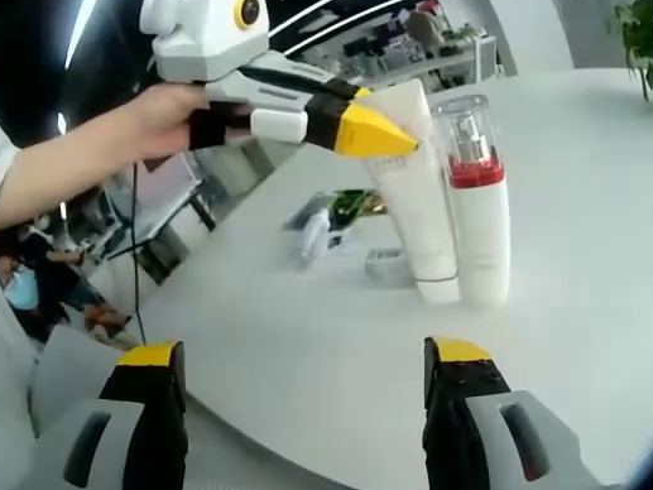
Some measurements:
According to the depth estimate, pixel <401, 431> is 0.155 metres from the camera.
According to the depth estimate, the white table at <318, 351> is 0.252 metres from the camera.
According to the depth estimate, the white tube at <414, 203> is 0.176 metres from the camera.
